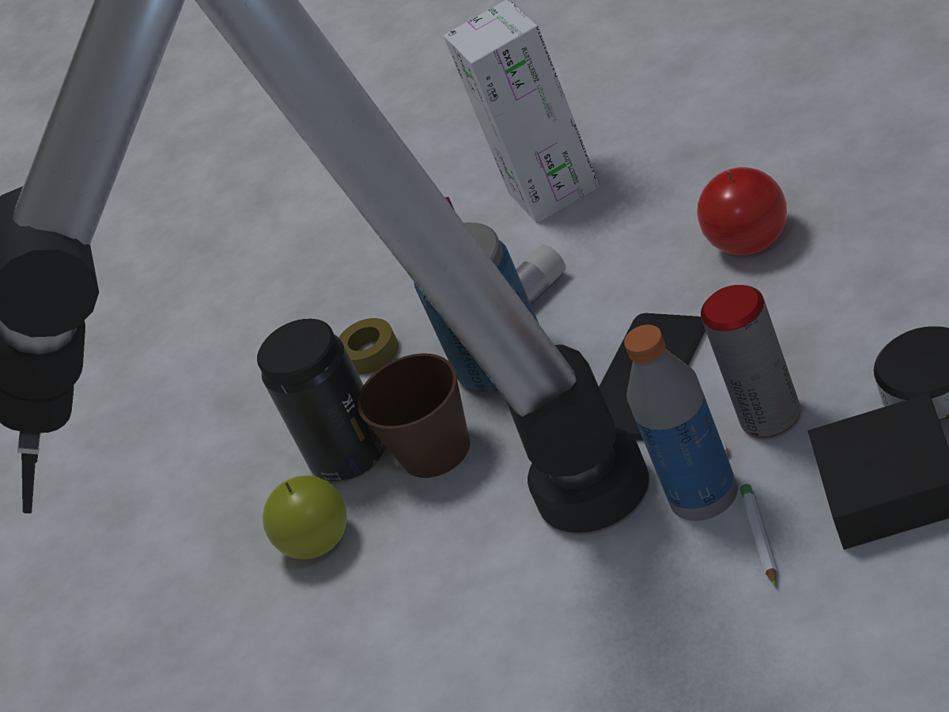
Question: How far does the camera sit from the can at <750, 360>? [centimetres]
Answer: ~203 cm.

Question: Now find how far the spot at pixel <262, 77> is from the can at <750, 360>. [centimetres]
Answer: ~50 cm.

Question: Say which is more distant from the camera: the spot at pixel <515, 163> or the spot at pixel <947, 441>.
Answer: The spot at pixel <515, 163>.

